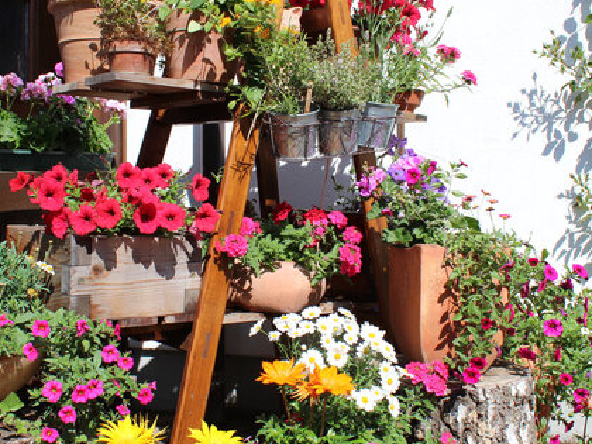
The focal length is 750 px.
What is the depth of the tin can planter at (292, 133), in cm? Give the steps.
Endpoints: (266, 123), (319, 123)
Actual size ≈ 17.1 cm
Apparent size = 319 − 266 = 53 px
Distance = focal length × actual size / apparent size = 750 × 17.1 / 53 = 242.0 cm
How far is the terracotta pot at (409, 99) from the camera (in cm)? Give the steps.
Endpoints: (394, 100), (422, 100)
Actual size ≈ 10.9 cm
Apparent size = 422 − 394 = 28 px
Distance = focal length × actual size / apparent size = 750 × 10.9 / 28 = 292.0 cm
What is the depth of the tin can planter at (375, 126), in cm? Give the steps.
Endpoints: (381, 103), (374, 150)
Actual size ≈ 15.9 cm
Apparent size = √((381 − 374)² + (150 − 103)²) = 48 px
Distance = focal length × actual size / apparent size = 750 × 15.9 / 48 = 248.4 cm
